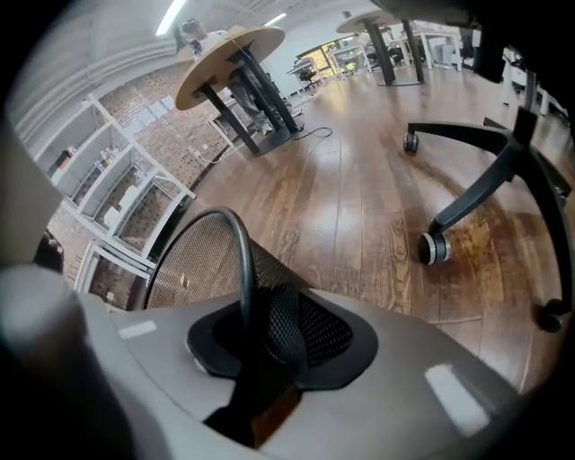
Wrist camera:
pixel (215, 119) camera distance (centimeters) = 190.3
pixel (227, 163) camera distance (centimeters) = 150.4
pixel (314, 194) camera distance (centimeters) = 44.9
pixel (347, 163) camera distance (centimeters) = 45.0
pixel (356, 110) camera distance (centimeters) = 68.5
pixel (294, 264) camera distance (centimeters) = 34.4
